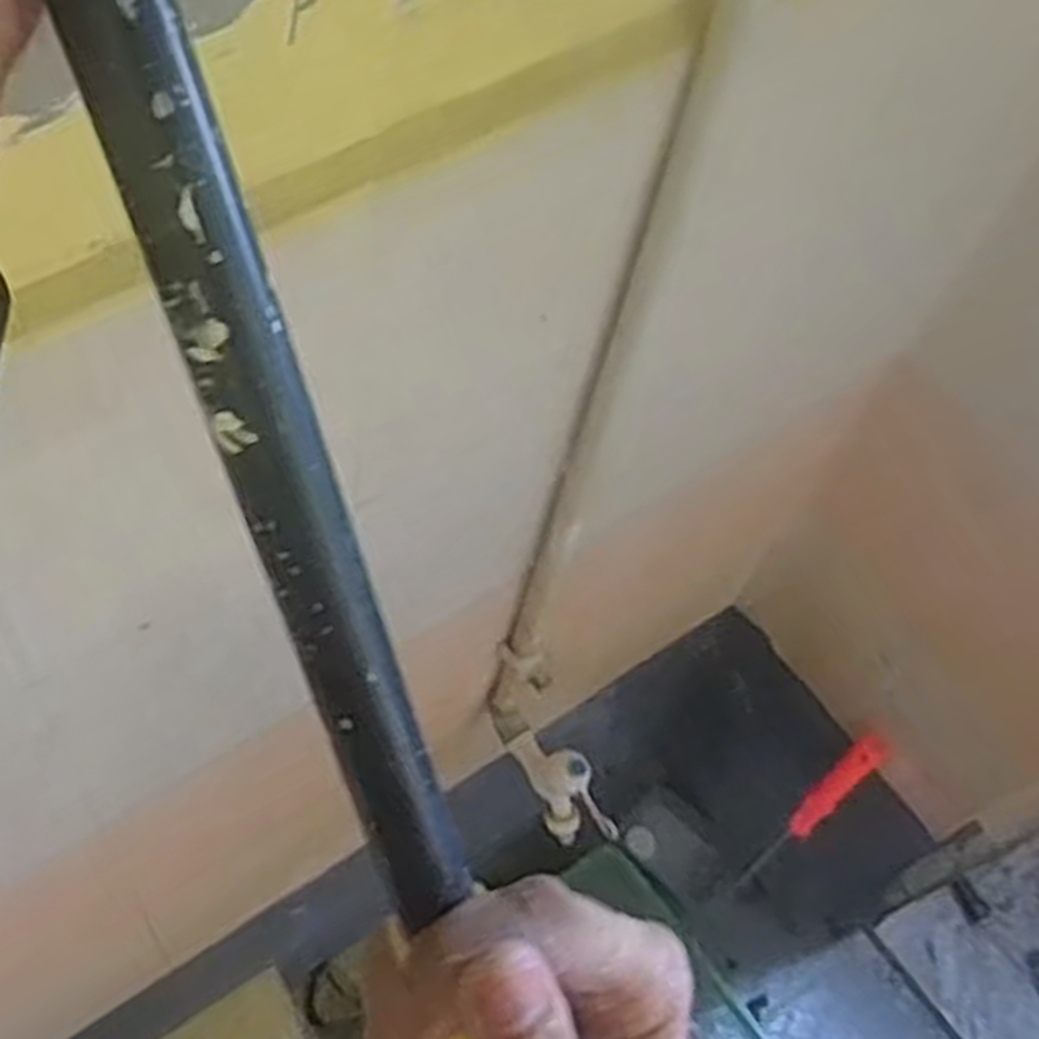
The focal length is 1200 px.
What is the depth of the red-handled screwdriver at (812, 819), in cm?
146.8
